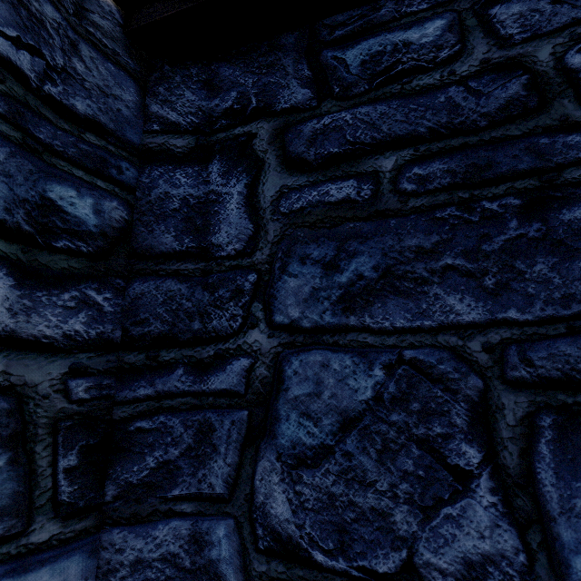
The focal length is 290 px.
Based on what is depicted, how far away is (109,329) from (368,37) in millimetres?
1681

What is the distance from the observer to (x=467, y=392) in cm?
89

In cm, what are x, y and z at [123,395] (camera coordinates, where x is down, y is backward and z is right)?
(39, -107, -61)

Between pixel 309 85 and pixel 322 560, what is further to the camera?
pixel 309 85

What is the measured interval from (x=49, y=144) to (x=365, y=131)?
121 centimetres

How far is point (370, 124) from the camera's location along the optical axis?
1208mm

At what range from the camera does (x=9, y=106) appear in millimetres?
945

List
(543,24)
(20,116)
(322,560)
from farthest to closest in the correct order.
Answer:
(543,24), (20,116), (322,560)

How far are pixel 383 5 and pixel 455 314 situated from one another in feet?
4.79

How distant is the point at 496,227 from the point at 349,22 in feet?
3.95

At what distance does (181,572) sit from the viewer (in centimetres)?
95

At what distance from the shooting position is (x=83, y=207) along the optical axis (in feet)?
3.65

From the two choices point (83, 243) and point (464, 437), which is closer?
point (464, 437)

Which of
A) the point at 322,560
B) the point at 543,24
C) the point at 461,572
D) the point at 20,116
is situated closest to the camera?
the point at 461,572

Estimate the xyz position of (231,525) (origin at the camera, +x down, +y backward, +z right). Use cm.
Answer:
(78, -97, -20)

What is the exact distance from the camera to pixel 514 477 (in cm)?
81

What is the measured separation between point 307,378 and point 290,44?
5.20 ft

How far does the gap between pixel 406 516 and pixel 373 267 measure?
0.77 meters

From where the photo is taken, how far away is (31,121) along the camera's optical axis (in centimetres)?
101

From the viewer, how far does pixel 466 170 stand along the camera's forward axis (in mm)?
1059

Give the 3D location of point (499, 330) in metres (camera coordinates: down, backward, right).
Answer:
(0.13, -0.91, 0.65)

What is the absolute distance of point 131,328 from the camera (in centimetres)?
114

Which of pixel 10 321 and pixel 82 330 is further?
pixel 82 330
